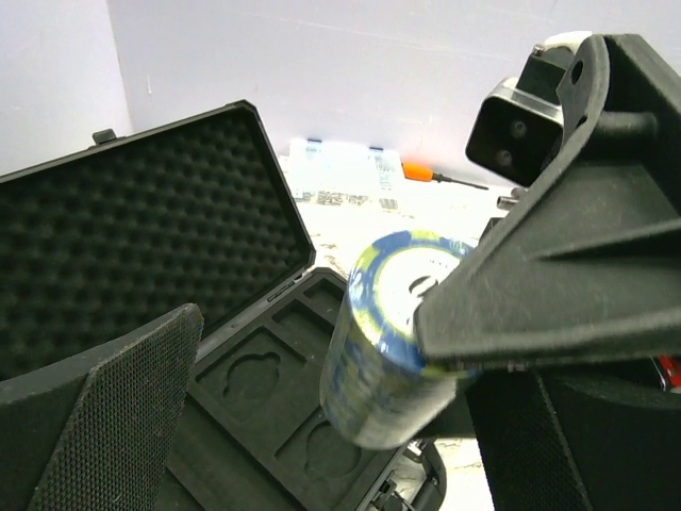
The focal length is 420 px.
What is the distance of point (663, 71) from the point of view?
11.6cm

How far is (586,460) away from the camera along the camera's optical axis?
69 millimetres

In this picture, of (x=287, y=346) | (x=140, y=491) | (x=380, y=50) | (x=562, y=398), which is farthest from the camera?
(x=380, y=50)

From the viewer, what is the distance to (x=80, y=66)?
1.747 ft

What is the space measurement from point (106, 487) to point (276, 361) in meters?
0.35

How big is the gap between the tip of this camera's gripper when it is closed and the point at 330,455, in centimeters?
27.8

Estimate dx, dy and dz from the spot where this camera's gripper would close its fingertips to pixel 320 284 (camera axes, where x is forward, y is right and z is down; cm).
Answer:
(36.6, -2.2, 1.1)

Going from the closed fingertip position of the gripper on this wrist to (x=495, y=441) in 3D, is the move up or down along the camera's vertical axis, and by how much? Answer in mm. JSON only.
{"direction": "down", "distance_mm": 29}

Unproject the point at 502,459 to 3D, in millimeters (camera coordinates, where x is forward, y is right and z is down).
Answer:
(105, 40, 50)

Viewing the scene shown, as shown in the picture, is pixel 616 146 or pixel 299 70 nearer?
pixel 616 146

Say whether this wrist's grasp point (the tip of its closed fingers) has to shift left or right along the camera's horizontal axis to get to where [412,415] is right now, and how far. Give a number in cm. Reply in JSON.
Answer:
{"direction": "right", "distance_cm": 2.4}

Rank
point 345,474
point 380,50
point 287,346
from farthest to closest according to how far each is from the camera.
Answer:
point 380,50
point 287,346
point 345,474

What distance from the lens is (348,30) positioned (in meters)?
0.64

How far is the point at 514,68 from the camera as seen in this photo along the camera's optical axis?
0.69 meters

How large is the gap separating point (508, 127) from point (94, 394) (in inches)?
7.71

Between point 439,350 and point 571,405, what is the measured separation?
24mm

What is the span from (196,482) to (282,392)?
10.4 cm

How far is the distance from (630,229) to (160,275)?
39.9cm

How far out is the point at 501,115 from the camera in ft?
0.65

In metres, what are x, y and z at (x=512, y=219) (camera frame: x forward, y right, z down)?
(0.100, 0.040, -0.010)

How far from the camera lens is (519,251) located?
9.6cm

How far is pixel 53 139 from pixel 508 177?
512 mm

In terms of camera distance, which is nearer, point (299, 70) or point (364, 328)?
point (364, 328)

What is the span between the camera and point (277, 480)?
343 millimetres

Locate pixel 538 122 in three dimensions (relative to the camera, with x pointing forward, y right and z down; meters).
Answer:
(0.190, 0.089, -0.063)

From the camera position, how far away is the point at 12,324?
12.78 inches

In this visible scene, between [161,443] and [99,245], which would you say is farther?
[99,245]
